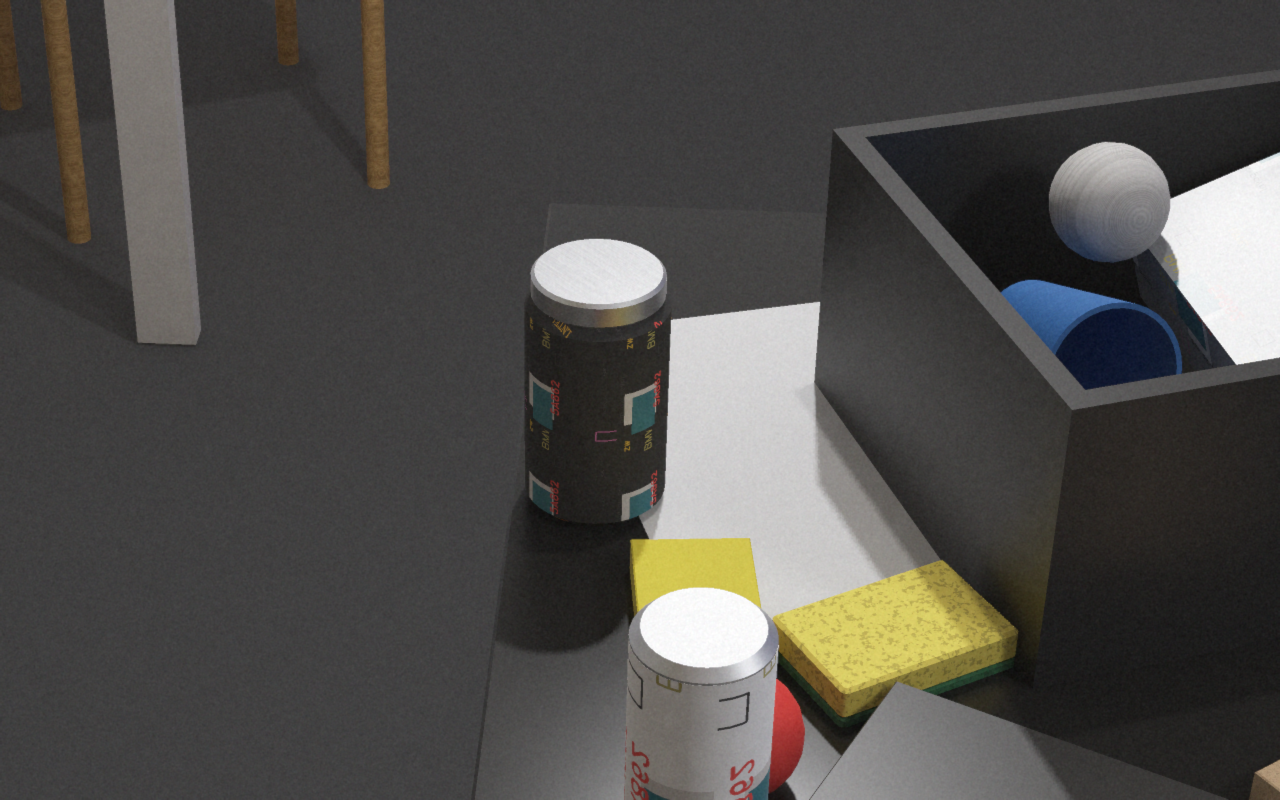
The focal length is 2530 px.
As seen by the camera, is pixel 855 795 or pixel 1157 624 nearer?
pixel 855 795

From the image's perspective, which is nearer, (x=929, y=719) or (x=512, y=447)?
(x=929, y=719)

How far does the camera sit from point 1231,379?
3.997 feet

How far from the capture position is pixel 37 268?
299.1cm

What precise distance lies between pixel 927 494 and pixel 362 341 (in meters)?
1.571

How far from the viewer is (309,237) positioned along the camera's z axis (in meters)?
3.069

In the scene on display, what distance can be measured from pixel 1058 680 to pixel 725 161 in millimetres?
2025

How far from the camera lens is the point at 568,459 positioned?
1.365m

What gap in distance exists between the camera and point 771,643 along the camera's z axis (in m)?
0.887

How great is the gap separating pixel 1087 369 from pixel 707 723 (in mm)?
572

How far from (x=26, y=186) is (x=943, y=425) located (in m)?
2.058

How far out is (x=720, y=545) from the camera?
4.420 ft

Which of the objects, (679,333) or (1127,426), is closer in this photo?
(1127,426)

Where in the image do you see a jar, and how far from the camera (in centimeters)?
(596, 381), 133.5 centimeters

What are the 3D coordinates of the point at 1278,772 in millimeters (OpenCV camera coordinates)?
(304, 177, 1204)

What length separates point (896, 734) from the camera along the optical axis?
4.000 feet

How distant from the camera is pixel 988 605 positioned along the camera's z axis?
130.2 cm

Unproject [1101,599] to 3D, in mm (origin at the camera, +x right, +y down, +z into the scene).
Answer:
(231, 100, 1267)
